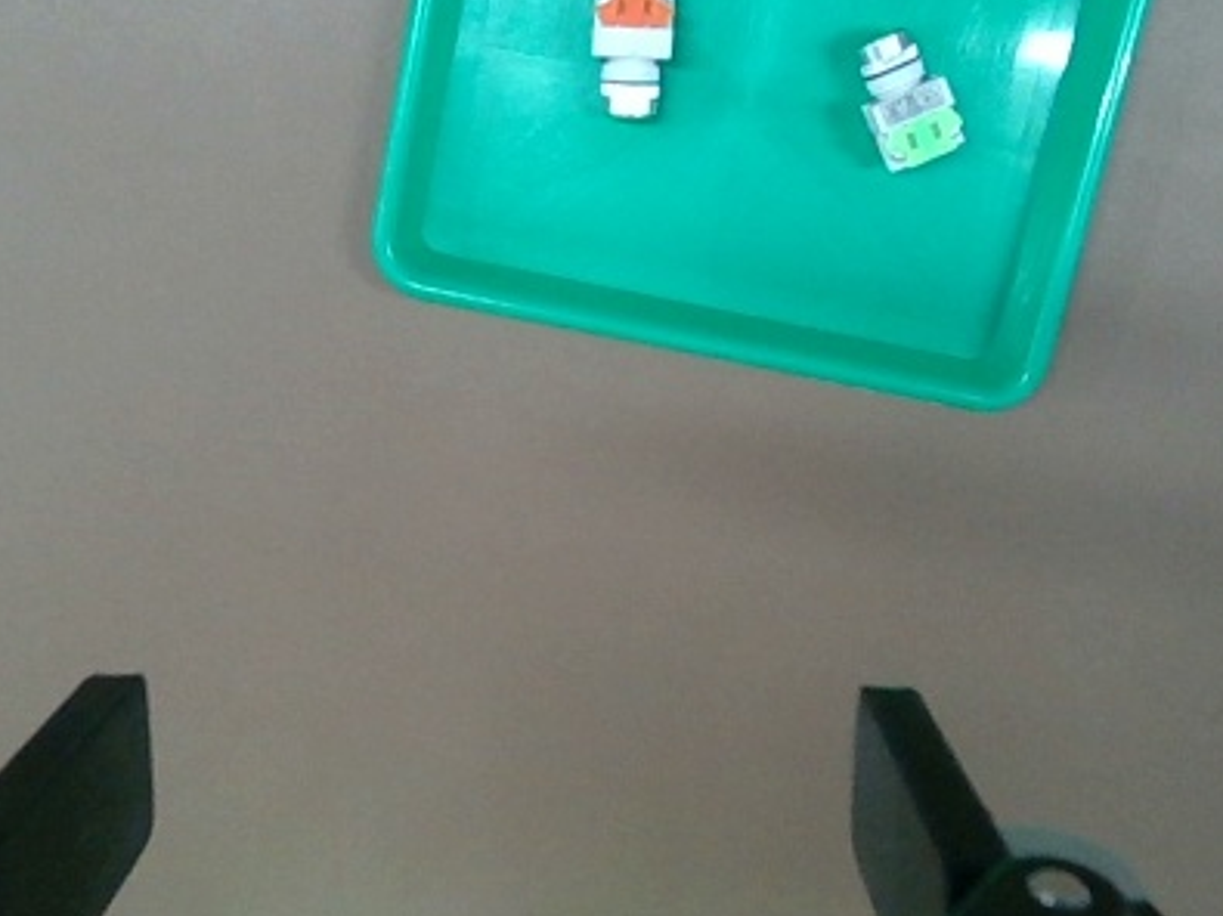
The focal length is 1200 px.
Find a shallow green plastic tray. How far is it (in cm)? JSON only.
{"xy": [738, 227], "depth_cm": 60.5}
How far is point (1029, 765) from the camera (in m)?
0.659
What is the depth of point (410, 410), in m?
0.628
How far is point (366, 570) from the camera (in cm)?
64.6
